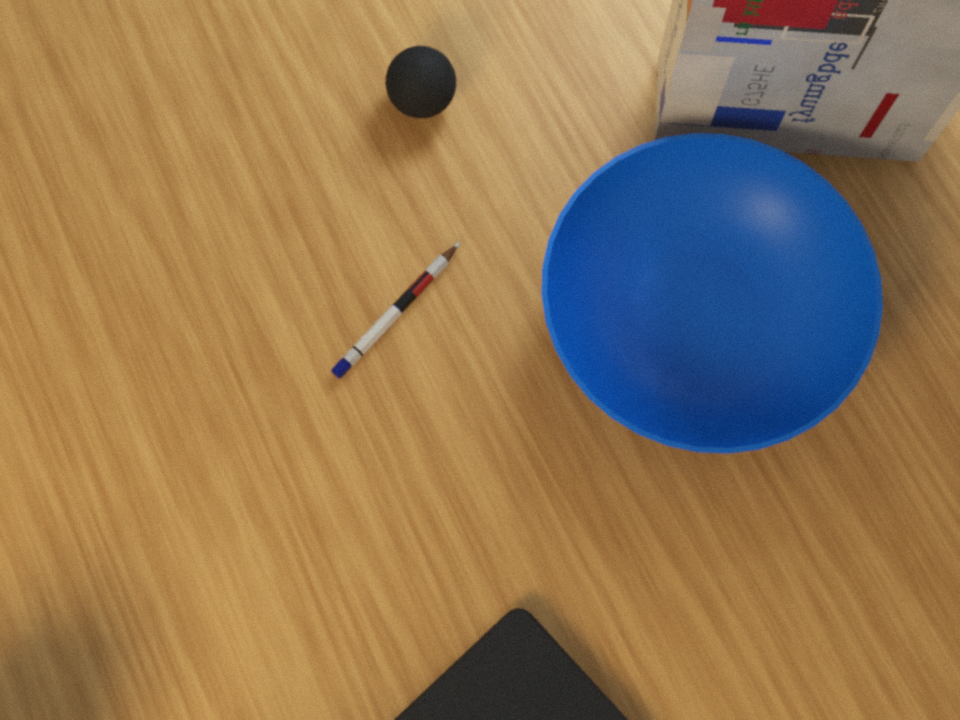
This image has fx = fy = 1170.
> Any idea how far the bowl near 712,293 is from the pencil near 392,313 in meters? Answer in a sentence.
It comes to 0.186 meters.
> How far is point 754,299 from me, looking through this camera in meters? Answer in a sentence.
I'd say 0.680 meters.
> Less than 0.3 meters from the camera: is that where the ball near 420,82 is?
no
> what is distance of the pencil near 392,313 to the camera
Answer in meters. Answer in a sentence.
I'd estimate 0.677 meters.
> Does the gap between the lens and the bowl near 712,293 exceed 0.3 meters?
yes
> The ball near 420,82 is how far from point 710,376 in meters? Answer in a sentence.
The distance is about 0.239 meters.
